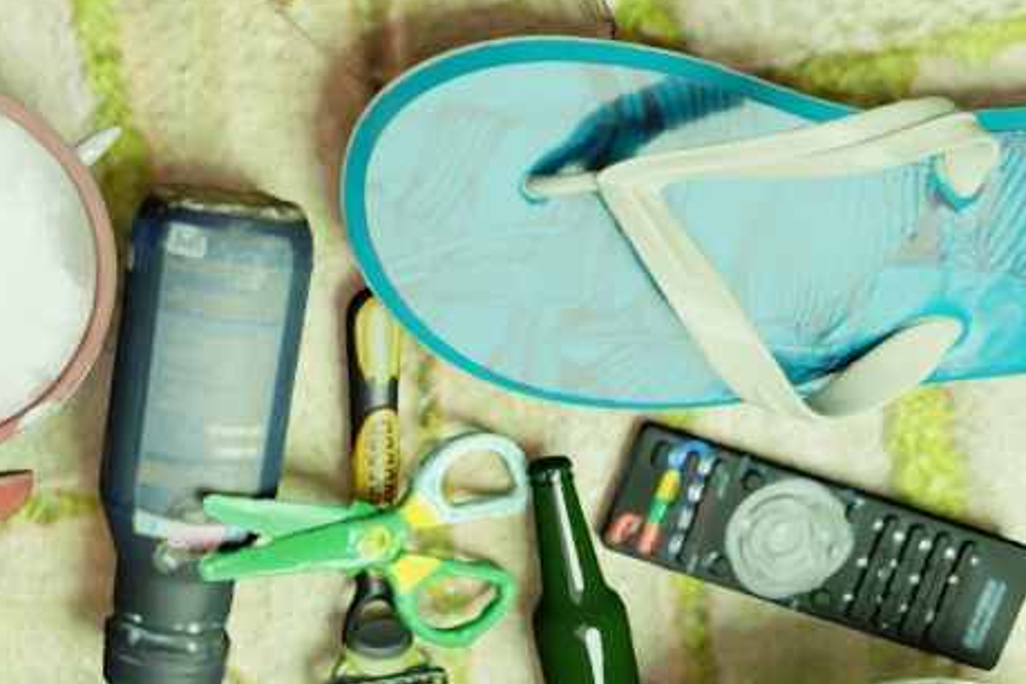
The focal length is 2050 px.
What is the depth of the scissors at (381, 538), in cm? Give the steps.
Edge pixels: (202, 501), (527, 501)
Real span parallel to the image plane: about 10.1 cm
Apparent span = 527 - 202 = 325 px
Depth = focal length * real span / apparent span = 2050 * 10.1 / 325 = 63.7 cm
